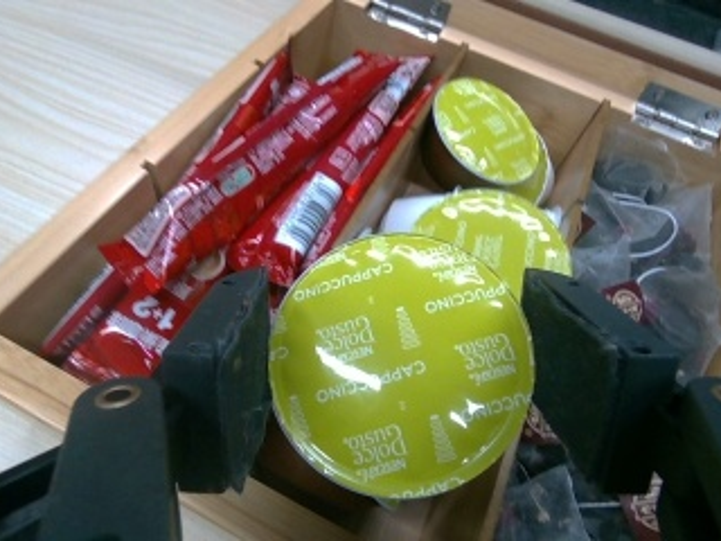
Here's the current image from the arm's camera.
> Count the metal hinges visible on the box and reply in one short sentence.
There are two metal hinges visible.
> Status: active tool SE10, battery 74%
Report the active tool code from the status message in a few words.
The tool is SE10.
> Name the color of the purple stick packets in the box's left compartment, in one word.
Red
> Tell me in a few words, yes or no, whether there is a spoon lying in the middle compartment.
No, no spoon there.
> distance camera the open wooden box at (12, 332)
(in centimeters)
13.4 cm
